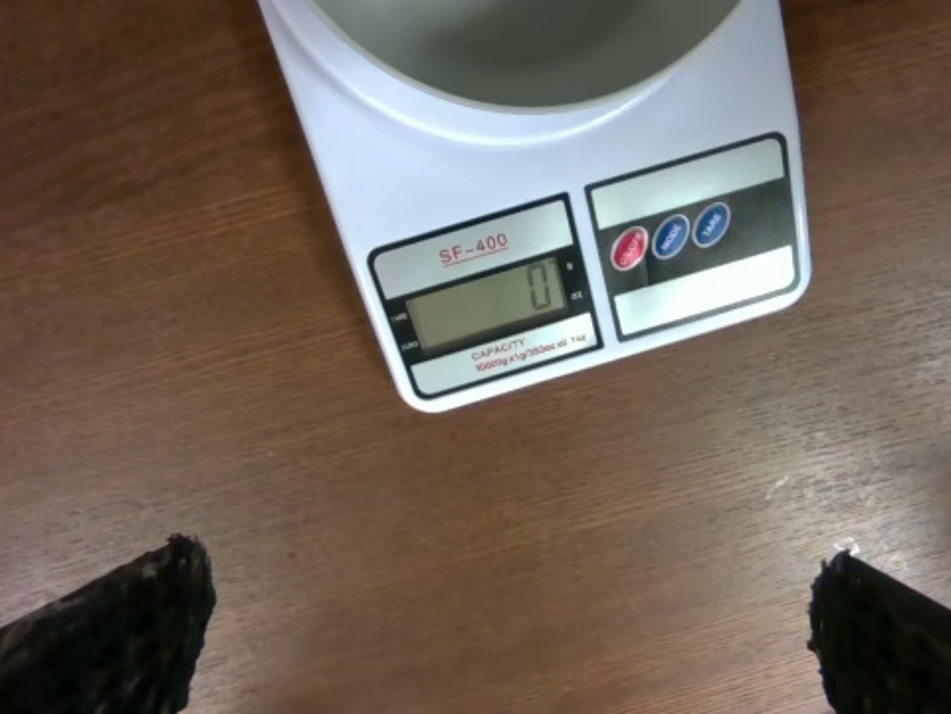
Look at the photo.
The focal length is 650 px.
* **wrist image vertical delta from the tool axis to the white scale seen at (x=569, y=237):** Up: 0.6 inches.
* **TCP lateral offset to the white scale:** Right: 0.6 inches.
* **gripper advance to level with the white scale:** 5.5 inches.
